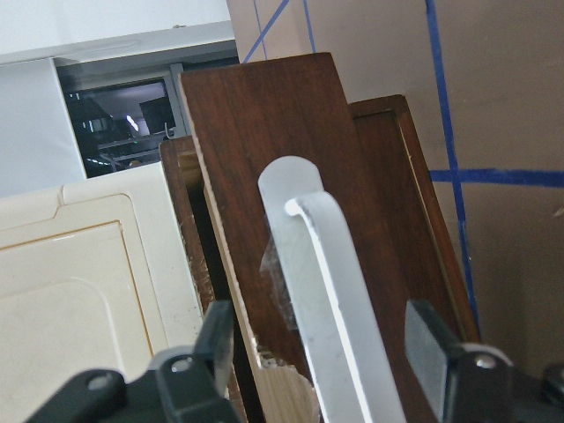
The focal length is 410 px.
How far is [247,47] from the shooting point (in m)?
0.84

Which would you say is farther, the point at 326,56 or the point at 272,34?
the point at 272,34

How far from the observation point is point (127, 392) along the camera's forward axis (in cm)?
9.9

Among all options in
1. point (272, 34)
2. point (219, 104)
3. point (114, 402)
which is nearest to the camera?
point (114, 402)

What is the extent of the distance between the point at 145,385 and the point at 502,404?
0.268 ft

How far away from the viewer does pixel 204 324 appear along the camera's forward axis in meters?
0.13

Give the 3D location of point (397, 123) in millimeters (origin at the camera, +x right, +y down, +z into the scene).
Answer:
(89, -71, 339)

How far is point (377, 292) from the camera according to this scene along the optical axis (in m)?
0.20

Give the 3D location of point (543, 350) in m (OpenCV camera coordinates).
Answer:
(0.169, 0.093, 0.272)

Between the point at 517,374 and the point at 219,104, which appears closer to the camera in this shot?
the point at 517,374

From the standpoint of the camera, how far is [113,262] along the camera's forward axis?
29.1cm

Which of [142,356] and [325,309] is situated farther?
[142,356]

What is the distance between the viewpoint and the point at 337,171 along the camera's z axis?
0.651 ft

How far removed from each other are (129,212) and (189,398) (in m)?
0.23

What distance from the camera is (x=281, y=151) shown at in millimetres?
193

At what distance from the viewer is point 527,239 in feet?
0.85

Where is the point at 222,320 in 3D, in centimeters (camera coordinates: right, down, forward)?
(-2.1, 3.5, 12.9)

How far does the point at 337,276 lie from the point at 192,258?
16.9cm

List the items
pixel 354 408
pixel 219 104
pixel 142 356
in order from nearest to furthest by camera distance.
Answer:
pixel 354 408, pixel 219 104, pixel 142 356

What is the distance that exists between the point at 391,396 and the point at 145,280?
0.20 meters

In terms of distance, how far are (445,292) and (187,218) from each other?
21.0cm

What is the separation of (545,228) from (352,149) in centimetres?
13.6

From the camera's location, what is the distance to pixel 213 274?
0.30 m
